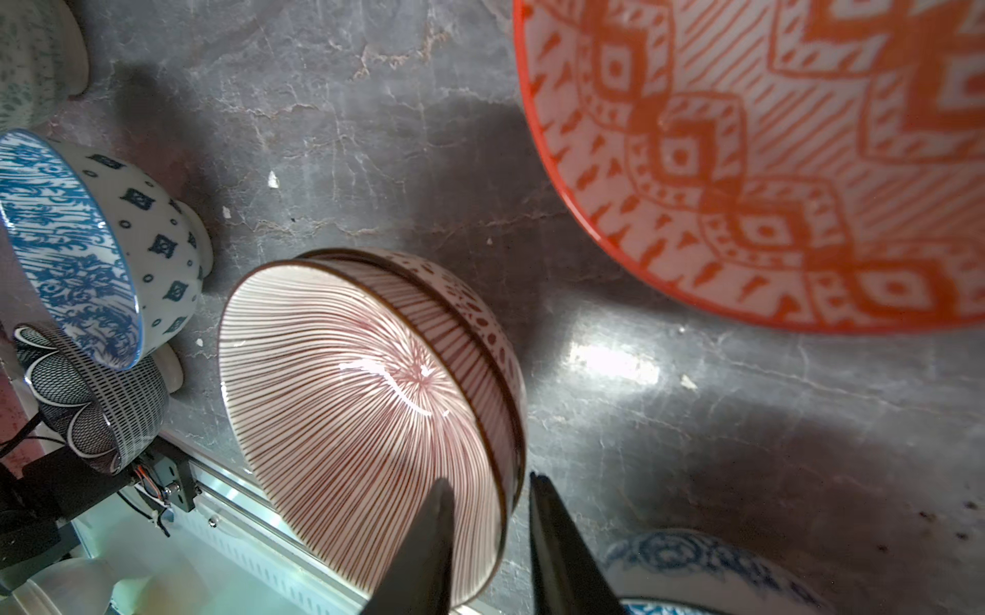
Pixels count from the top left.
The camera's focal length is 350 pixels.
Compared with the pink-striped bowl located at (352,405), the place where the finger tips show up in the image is lower.
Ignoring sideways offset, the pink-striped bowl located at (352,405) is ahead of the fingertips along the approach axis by 5.5 centimetres.
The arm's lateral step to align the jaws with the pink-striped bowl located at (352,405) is 6.1 centimetres to the left.
